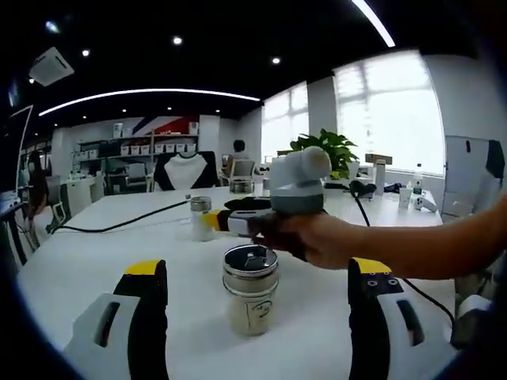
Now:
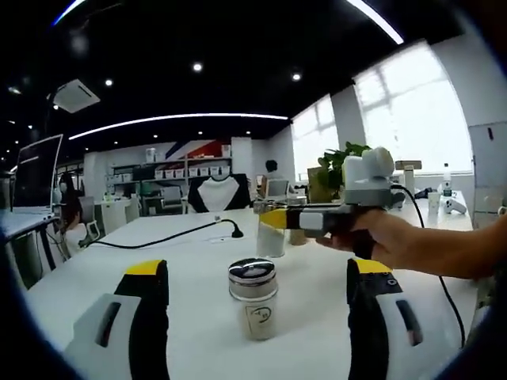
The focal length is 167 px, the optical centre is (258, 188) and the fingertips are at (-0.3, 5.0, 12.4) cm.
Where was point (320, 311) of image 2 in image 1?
[308, 301]
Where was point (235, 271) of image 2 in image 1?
[233, 263]
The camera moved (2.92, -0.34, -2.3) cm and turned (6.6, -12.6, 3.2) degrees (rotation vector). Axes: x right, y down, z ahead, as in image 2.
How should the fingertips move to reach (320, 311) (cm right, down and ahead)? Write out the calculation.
In image 1: (308, 301)
Lens distortion: large, but it mostly cancels out here
Without the rotation = (308, 301) rotated by (-6.6, 12.6, -3.2) degrees = (368, 342)
Disparity in x = 368 − 320 = 48 px
Pixels from centre = 368 − 258 = 110 px
Depth = (focal length × move right − pixels from centre × move ahead) ÷ disparity = (167 × 2.92 − 110 × (-2.3)) ÷ 48 = (487.64 − (-253)) ÷ 48 = 740.64 ÷ 48 = 15.4 cm
Right of the camera ≈ 7.6 cm
Down from the camera ≈ 15.2 cm
Offset = (right, down, depth) − fingertips = (7.6, 15.2, 15.4) − (-0.3, 5.0, 12.4) = (7.9, 10.2, 3.0) cm
Between the fingers? no
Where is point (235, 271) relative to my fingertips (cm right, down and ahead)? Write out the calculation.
In image 1: (233, 263)
Lens distortion: small
Without the rotation = (233, 263) rotated by (-6.6, 12.6, -3.2) degrees = (275, 287)
Disparity in x = 275 − 235 = 40 px
Pixels from centre = 275 − 258 = 17 px
Depth = (focal length × move right − pixels from centre × move ahead) ÷ disparity = (167 × 2.92 − 17 × (-2.3)) ÷ 40 = (487.64 − (-39.1)) ÷ 40 = 526.74 ÷ 40 = 13.2 cm
Right of the camera ≈ -2.0 cm
Down from the camera ≈ 7.3 cm
Offset = (right, down, depth) − fingertips = (-2.0, 7.3, 13.2) − (-0.3, 5.0, 12.4) = (-1.7, 2.3, 0.8) cm
Between the fingers? no
